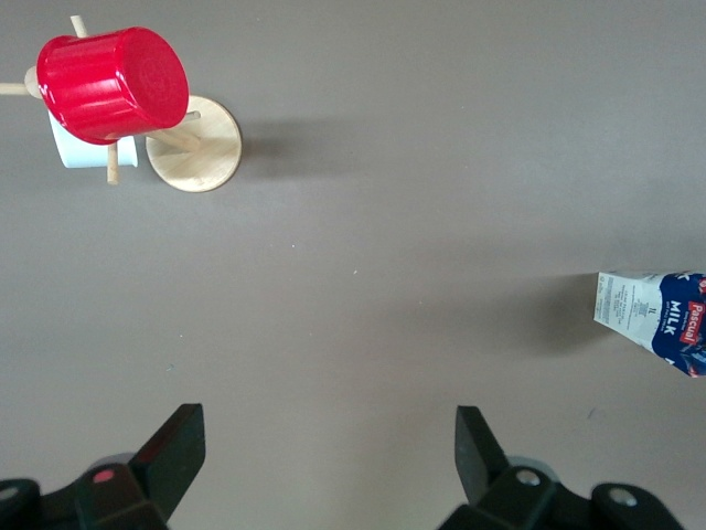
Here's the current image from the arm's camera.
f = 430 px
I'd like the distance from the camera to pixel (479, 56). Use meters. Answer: approximately 0.561 m
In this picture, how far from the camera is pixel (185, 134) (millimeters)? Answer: approximately 521 mm
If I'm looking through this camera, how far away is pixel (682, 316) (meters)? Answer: approximately 0.469 m
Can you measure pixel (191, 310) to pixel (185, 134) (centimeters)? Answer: approximately 24.2 cm
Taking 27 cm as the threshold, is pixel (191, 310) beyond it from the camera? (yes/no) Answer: yes
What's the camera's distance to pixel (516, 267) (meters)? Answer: approximately 0.603 m
